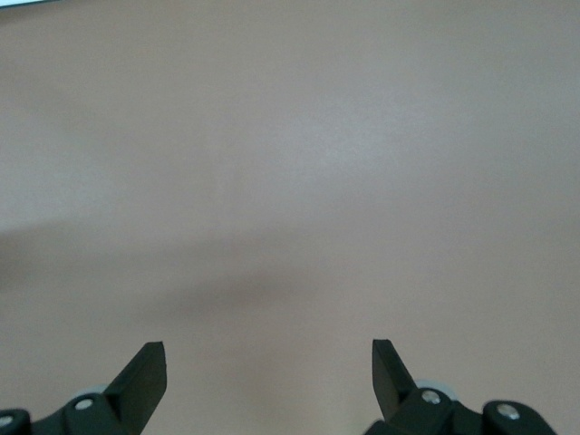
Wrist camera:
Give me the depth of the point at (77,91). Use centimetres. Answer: 62 cm
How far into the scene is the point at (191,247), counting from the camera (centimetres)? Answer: 65 cm
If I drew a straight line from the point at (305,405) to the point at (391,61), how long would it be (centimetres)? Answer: 66 cm
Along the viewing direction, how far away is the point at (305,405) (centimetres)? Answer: 68 cm
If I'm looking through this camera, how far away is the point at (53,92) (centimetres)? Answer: 62 cm
